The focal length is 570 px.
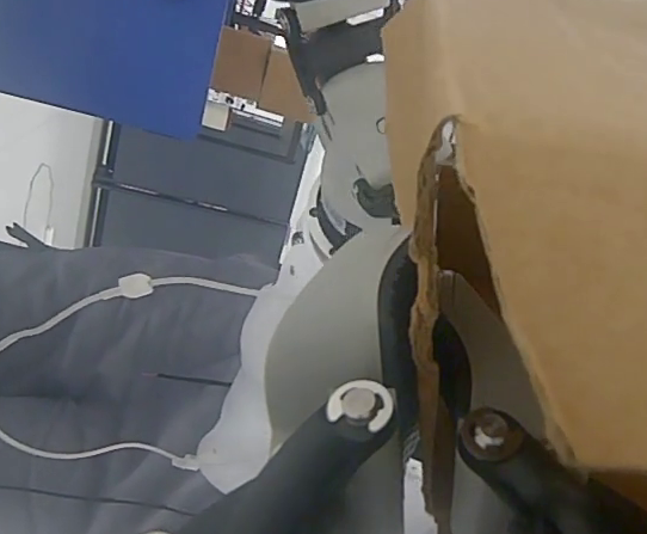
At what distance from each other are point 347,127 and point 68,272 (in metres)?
0.718

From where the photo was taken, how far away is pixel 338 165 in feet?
0.848

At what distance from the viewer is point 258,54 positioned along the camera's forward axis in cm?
77.5

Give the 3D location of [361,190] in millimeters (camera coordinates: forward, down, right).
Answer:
(250, -33, 16)

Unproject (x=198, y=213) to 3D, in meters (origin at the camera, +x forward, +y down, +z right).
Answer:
(4.330, -0.382, -0.876)

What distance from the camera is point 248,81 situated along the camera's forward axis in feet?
2.582

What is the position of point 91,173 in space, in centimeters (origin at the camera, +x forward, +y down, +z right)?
(433.6, -64.7, -160.2)

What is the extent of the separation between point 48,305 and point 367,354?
2.672 feet

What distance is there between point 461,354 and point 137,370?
0.764 meters

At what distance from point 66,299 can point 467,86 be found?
0.835 metres

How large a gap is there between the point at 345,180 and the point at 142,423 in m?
0.624

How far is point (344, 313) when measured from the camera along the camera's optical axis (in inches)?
4.68

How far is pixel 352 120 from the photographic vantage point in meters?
0.237

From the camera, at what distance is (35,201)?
3229 millimetres

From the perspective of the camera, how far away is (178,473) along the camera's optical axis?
76.7cm

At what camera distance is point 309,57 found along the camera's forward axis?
0.763ft

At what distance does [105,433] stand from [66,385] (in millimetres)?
93

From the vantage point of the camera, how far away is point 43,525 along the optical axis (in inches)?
28.96
